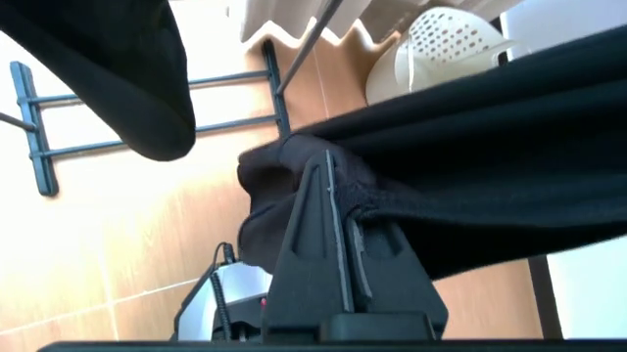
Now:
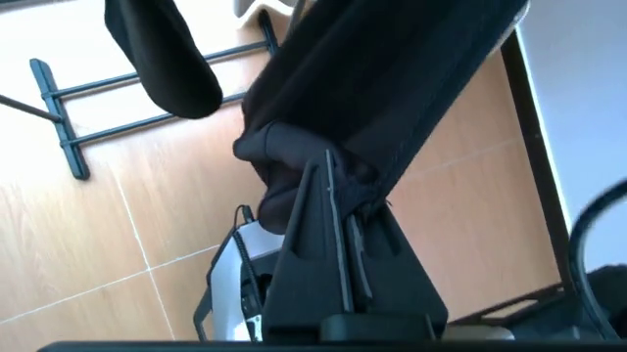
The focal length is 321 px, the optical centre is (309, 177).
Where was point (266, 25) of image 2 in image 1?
[270, 55]
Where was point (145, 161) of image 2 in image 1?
[123, 182]
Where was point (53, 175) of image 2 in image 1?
[15, 188]
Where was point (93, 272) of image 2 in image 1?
[44, 301]
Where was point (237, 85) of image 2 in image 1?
[233, 112]
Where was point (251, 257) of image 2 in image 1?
[227, 302]
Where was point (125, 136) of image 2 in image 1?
[105, 153]
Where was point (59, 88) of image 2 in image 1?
[38, 95]
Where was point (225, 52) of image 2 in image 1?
[225, 77]
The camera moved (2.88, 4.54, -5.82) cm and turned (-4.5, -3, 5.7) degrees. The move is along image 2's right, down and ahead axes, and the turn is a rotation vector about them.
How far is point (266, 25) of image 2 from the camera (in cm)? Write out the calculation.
Same point in image 1: (270, 55)
Lens distortion: small
With the camera's turn undone = (270, 55) rotated by (4.5, 3, -5.7) degrees = (272, 30)
Disparity in x = 272 - 266 = 6 px, too small to triangulate
Depth ≈ 116.4 cm
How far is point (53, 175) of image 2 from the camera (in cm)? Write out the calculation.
Same point in image 1: (15, 188)
Lens distortion: small
With the camera's turn undone = (15, 188) rotated by (4.5, 3, -5.7) degrees = (46, 190)
Disparity in y = 190 - 175 = 15 px
Pixels from centre = 190 - 177 = 13 px
Depth = (focal length · move down - pixels from centre · move ahead) / disparity = (321 · 4.54 - 13 · (-5.82)) / 15 = (1457.34 - (-75.66)) / 15 = 1533 / 15 = 102.2 cm
